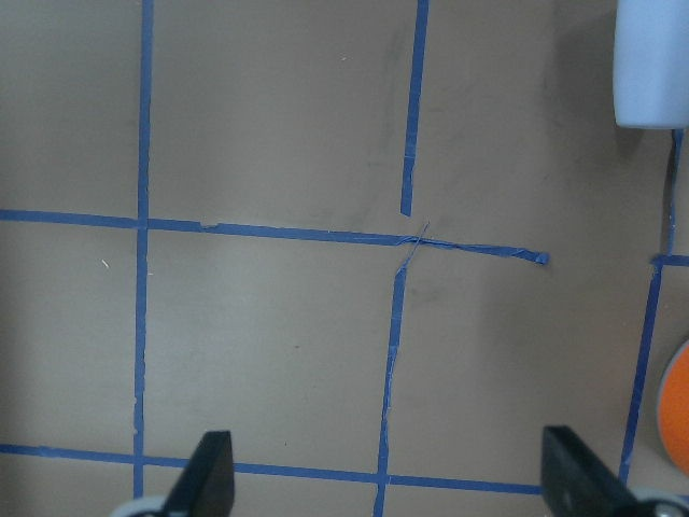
I want to know how far the point at (310,214) is from the camera. (Unit: metres)
0.461 m

I want to know how far the point at (36,500) is from the camera. (Unit: metres)
0.508 m

I want to know how far the point at (110,217) is from the camera. (Unit: metres)
0.465 m

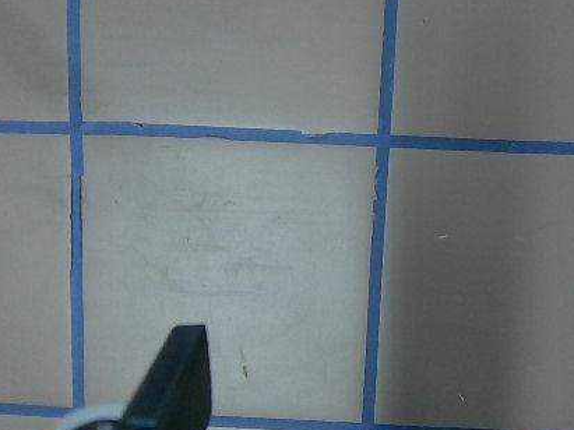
I want to know how far the point at (287,411) is from the camera. (Unit: metres)
0.550 m

I want to know how far the point at (21,226) is from the camera. (Unit: metres)
0.547 m

I want to know how far the point at (362,14) is from the camera. (Unit: metres)
0.482 m

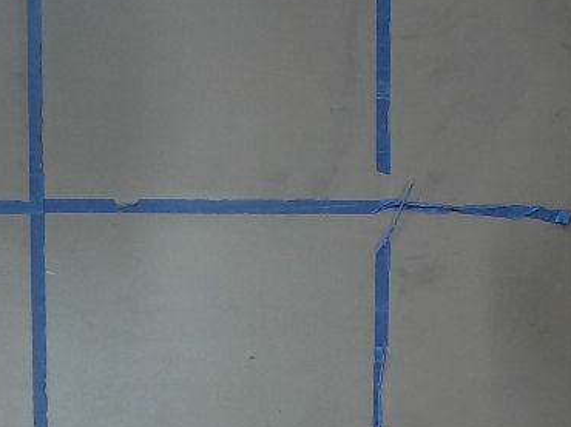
I want to know how far the point at (144,97) is from the camera. (Unit: metres)
0.512 m

I want to know how far the point at (505,125) is from the camera. (Unit: metres)
0.495 m

I want to know how far the point at (236,33) is from the camera. (Unit: metres)
0.505 m

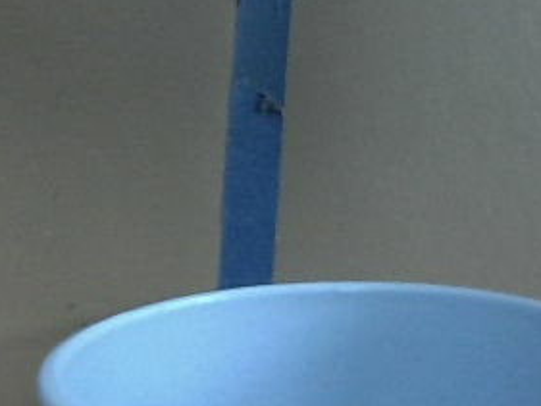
I want to know how far the point at (376,195) is from the camera. (Unit: metres)
0.170 m

I want to know how far the point at (162,241) is from the camera. (Unit: metres)
0.161 m

I want to know how far the point at (264,91) is from the camera. (Unit: metres)
0.165 m

